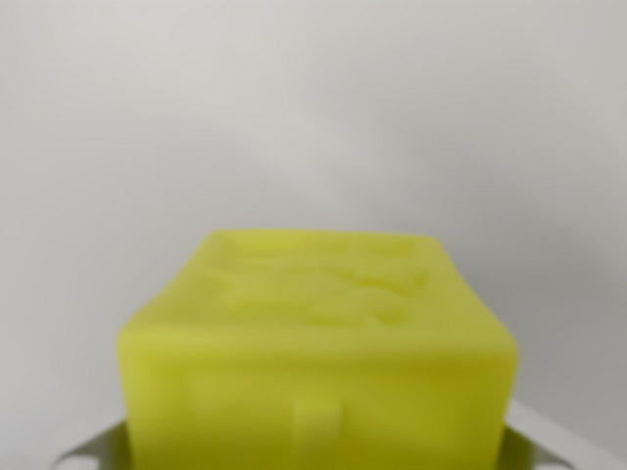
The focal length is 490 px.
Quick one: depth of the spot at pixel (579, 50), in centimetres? 24.8
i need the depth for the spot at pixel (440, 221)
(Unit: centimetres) 27.3
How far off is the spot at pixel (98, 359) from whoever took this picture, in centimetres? 29.5
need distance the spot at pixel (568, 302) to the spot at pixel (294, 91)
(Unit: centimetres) 19.4
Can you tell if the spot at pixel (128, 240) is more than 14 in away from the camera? no
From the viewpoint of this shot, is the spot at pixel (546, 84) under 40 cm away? yes
